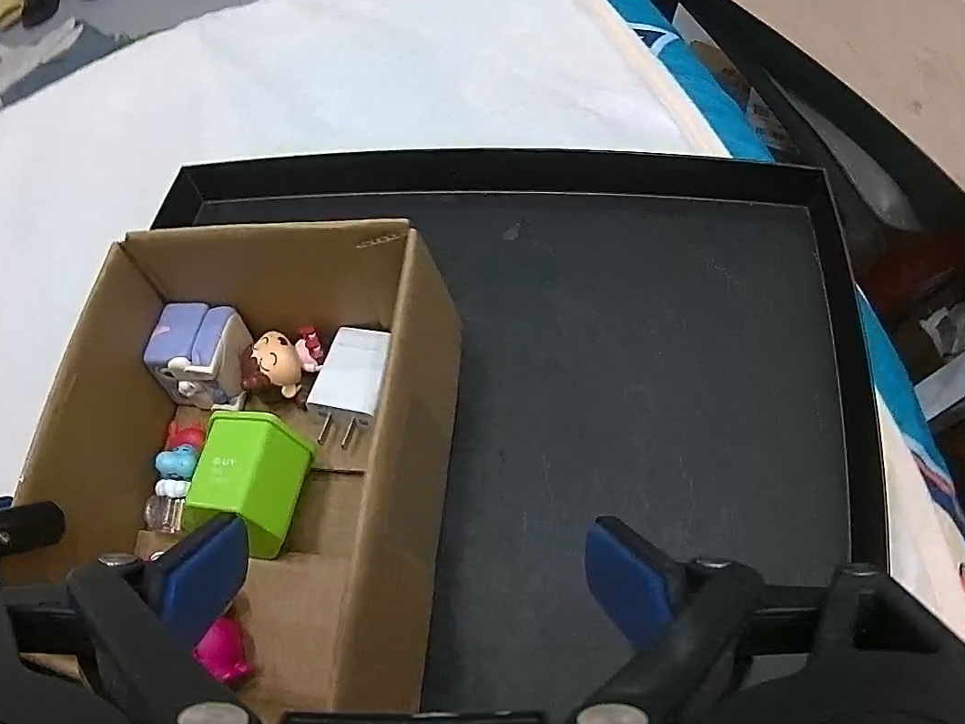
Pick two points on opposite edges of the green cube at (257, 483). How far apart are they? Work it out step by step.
Actual size ≈ 4.8 cm
Edges: (198, 463), (298, 497)
Size in pixels = √((298 − 198)² + (497 − 463)²) = 106 px
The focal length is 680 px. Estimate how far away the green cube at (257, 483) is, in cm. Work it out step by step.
Depth = focal length × actual size ÷ size in pixels = 680 × 4.8 ÷ 106 = 30.8 cm
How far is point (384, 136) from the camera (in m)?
0.458
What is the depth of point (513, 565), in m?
0.309
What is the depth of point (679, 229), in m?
0.381
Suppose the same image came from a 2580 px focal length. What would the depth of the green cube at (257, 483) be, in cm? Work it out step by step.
Depth = focal length × actual size ÷ size in pixels = 2580 × 4.8 ÷ 106 = 116.8 cm
